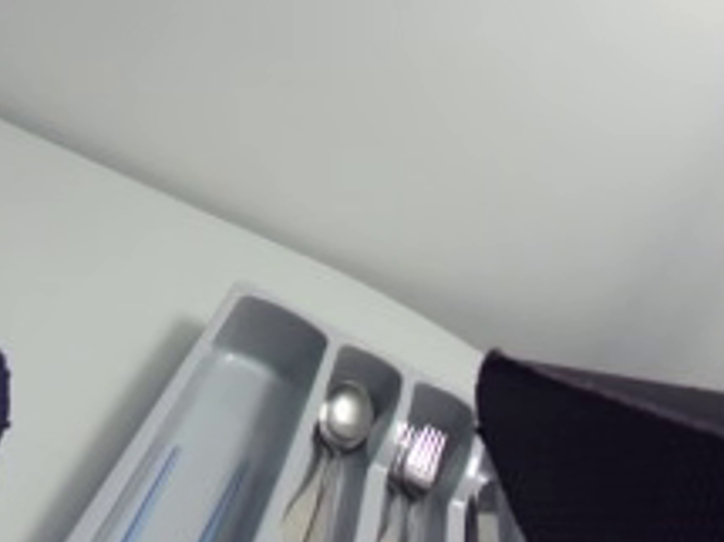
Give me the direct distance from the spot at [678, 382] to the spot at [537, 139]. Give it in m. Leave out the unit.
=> 0.41
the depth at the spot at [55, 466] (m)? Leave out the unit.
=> 0.41
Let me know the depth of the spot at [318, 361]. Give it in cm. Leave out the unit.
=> 57
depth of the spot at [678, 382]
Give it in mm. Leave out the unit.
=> 960
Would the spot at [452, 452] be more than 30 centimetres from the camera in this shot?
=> yes
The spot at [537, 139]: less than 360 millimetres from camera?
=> no
